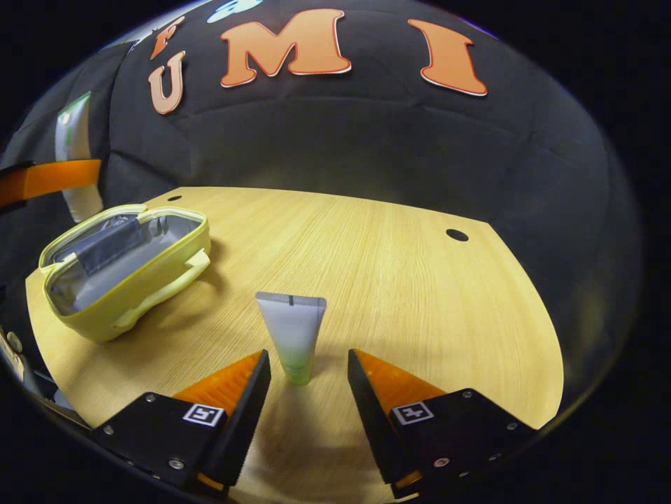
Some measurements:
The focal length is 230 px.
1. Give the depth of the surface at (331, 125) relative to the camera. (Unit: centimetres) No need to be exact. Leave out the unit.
45
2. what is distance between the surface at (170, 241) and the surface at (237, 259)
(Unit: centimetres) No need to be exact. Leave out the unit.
16
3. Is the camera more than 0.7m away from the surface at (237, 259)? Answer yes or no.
no
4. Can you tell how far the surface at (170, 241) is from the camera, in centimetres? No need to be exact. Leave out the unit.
35
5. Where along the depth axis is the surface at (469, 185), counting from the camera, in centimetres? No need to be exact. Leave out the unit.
44
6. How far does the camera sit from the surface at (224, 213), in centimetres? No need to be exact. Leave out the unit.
47
